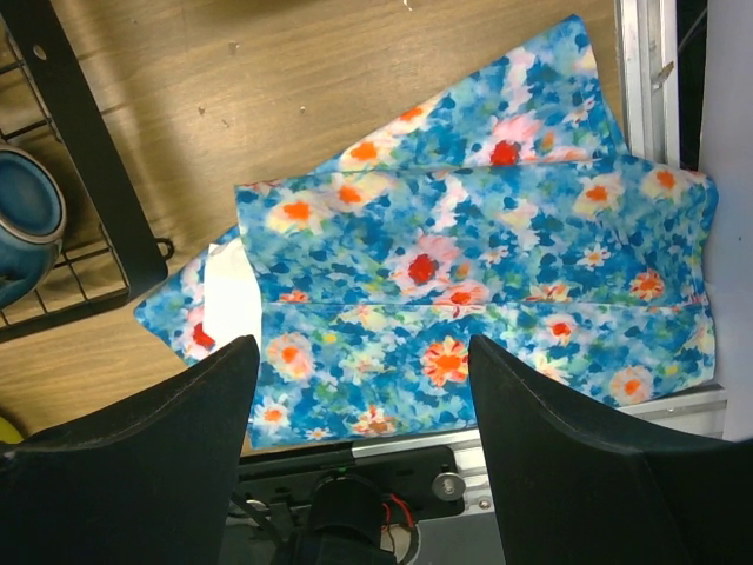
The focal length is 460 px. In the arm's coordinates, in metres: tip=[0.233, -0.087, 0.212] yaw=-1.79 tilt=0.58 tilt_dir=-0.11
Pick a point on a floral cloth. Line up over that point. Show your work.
Floral cloth: pixel (568, 261)
Going straight down, the gripper lands at: (388, 238)
Error right in the image ≈ 0.128 m
Error up in the image ≈ -0.019 m
Image right, in the arm's axes = (cos(yaw), sin(yaw)) = (cos(-1.79), sin(-1.79)) = (-0.217, -0.976)
Image up, in the arm's axes = (-sin(yaw), cos(yaw)) = (0.976, -0.217)
Move = error right · image right + error up · image up = 0.128 · (-0.217, -0.976) + (-0.019) · (0.976, -0.217) = (-0.046, -0.121) m
New position = tip + move = (0.233, -0.087) + (-0.046, -0.121) = (0.187, -0.208) m
Length of the move = √((-0.046)² + (-0.121)²) = 0.129 m
Lined up already (within 0.02 m)? 0.129 ≥ 0.02, so no
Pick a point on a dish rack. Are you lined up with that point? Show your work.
Dish rack: pixel (100, 252)
Going straight down, the gripper lands at: (388, 238)
Error right in the image ≈ -0.211 m
Error up in the image ≈ -0.011 m
Image right, in the arm's axes = (cos(yaw), sin(yaw)) = (cos(-1.79), sin(-1.79)) = (-0.217, -0.976)
Image up, in the arm's axes = (-sin(yaw), cos(yaw)) = (0.976, -0.217)
Move = error right · image right + error up · image up = -0.211 · (-0.217, -0.976) + (-0.011) · (0.976, -0.217) = (0.035, 0.208) m
New position = tip + move = (0.233, -0.087) + (0.035, 0.208) = (0.268, 0.121) m
Length of the move = √(0.035² + 0.208²) = 0.211 m
Lined up (within 0.02 m)? 0.211 ≥ 0.02, so no
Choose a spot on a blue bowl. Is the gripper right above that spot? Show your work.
Blue bowl: pixel (32, 205)
Going straight down, the gripper lands at: (388, 238)
Error right in the image ≈ -0.212 m
Error up in the image ≈ 0.029 m
Image right, in the arm's axes = (cos(yaw), sin(yaw)) = (cos(-1.79), sin(-1.79)) = (-0.217, -0.976)
Image up, in the arm's axes = (-sin(yaw), cos(yaw)) = (0.976, -0.217)
Move = error right · image right + error up · image up = -0.212 · (-0.217, -0.976) + 0.029 · (0.976, -0.217) = (0.074, 0.201) m
New position = tip + move = (0.233, -0.087) + (0.074, 0.201) = (0.307, 0.114) m
Length of the move = √(0.074² + 0.201²) = 0.214 m
Lined up (within 0.02 m)? 0.214 ≥ 0.02, so no
